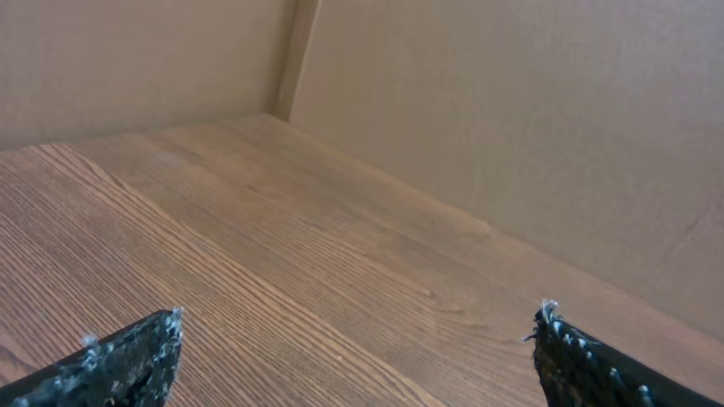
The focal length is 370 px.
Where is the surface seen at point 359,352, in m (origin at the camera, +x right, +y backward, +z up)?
(-0.003, -0.311, -0.126)

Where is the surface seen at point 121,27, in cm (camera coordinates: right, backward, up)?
(-32.0, -48.2, 23.4)

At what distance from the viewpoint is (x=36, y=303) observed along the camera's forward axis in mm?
266

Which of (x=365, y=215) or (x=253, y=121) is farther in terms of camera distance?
(x=253, y=121)

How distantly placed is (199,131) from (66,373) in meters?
0.600

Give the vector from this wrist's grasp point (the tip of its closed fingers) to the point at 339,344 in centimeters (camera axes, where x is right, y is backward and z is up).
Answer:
(-1.9, -21.9, -8.6)

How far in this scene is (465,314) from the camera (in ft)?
1.290

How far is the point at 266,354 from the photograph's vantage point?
284 mm

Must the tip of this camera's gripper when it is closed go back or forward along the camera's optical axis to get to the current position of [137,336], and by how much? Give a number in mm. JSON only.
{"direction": "back", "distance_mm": 17}

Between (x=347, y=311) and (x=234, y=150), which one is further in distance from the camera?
(x=234, y=150)

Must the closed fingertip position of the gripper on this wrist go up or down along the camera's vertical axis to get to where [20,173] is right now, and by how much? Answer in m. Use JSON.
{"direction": "up", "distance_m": 0.066}

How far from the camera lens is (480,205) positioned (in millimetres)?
612

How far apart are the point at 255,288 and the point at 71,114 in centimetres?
37.5

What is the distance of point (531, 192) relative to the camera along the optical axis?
571 mm

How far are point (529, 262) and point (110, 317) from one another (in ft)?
1.660

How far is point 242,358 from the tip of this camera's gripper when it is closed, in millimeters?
218

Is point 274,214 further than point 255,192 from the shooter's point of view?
No

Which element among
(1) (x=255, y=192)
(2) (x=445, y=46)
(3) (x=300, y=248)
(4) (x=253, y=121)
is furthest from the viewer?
(4) (x=253, y=121)

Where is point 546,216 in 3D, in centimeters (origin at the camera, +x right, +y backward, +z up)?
(28.6, -57.0, -1.9)

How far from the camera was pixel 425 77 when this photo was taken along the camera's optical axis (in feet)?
1.950

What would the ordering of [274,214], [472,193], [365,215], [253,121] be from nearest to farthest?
[274,214] < [365,215] < [472,193] < [253,121]

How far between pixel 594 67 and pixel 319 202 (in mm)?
414

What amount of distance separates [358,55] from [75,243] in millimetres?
495

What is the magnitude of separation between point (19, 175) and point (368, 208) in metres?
0.400

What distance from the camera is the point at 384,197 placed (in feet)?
1.918

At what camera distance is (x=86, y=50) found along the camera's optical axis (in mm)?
462

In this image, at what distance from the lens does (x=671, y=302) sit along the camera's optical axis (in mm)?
525
